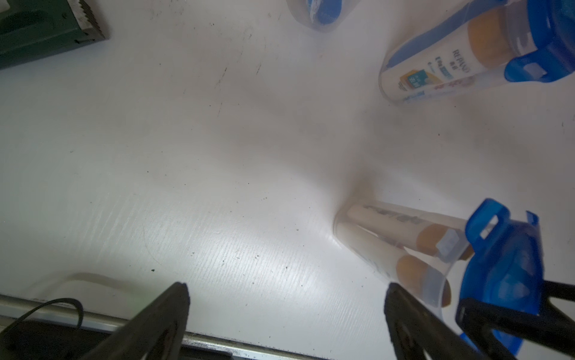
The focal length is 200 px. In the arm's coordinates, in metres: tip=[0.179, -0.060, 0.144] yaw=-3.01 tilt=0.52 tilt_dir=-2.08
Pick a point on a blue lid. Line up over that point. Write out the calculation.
Blue lid: at (504, 273)
Where the gripper would land: (246, 221)
Error right in the image ≈ 0.134 m
Error up in the image ≈ -0.005 m
Image right, in the arm's axes = (cos(yaw), sin(yaw)) = (cos(-3.01), sin(-3.01)) = (-0.991, -0.131)
Image up, in the arm's axes = (-sin(yaw), cos(yaw)) = (0.131, -0.991)
Move = error right * image right + error up * image up = 0.134 * (-0.991, -0.131) + (-0.005) * (0.131, -0.991) = (-0.133, -0.013) m
New position = tip + move = (0.179, -0.060) + (-0.133, -0.013) = (0.046, -0.073) m
Distance to move = sqrt((-0.133)^2 + (-0.013)^2) = 0.134 m
Lined up to begin with (within 0.02 m)? 0.134 >= 0.02, so no
